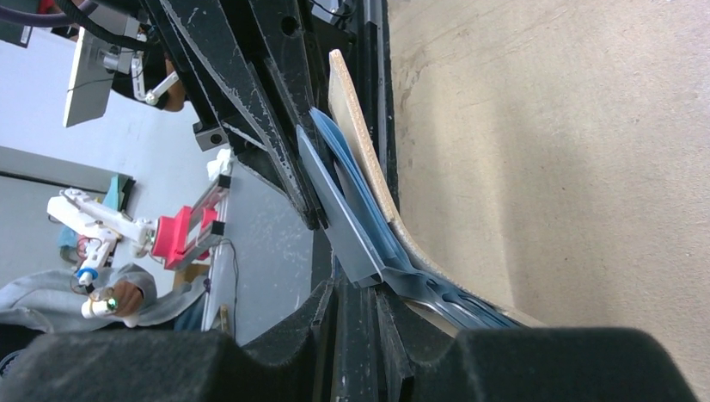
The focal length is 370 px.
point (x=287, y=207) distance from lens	52.5 centimeters
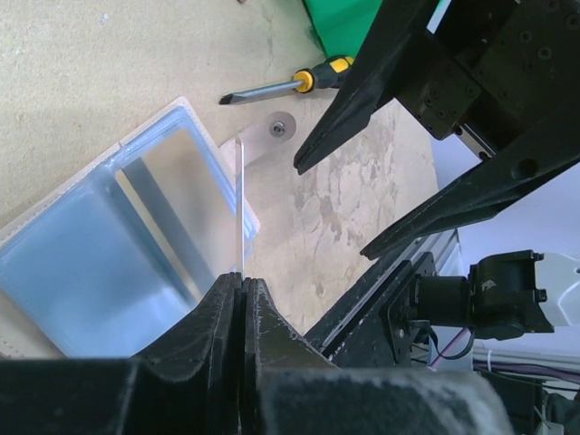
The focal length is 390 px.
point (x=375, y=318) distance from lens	43.2 centimeters
